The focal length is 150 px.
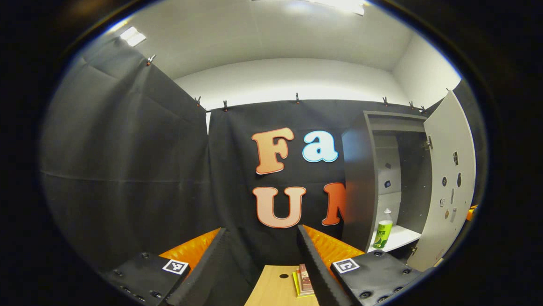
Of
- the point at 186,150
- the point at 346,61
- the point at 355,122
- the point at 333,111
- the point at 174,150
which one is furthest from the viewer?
the point at 346,61

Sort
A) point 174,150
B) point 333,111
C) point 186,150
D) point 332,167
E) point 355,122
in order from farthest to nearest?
point 333,111 → point 332,167 → point 186,150 → point 174,150 → point 355,122

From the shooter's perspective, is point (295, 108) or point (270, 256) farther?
point (295, 108)

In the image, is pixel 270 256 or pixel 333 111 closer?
pixel 270 256

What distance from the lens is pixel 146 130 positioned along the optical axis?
1.527ft

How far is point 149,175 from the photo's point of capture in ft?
1.497

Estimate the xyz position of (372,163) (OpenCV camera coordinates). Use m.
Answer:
(0.372, 0.036, 0.456)

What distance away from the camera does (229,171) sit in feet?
3.330

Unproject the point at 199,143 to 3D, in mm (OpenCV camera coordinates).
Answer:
(-493, -79, 940)

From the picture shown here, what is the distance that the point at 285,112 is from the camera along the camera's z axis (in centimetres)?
109.1

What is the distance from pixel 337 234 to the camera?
2.494 feet

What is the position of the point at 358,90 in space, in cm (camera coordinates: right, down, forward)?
(119.2, -96.4, 160.5)

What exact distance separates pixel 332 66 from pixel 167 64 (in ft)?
9.209

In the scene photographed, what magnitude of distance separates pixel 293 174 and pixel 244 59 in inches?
94.27

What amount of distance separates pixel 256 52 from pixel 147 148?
2369 mm

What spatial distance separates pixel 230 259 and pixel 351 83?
2.539 meters

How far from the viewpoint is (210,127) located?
110.3cm

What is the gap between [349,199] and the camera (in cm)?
68.9

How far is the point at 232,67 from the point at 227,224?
2519mm

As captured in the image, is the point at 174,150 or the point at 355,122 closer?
the point at 355,122

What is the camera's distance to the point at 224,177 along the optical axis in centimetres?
99.0

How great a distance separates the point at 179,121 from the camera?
0.732 meters

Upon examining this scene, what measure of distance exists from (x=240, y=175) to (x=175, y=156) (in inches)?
18.95
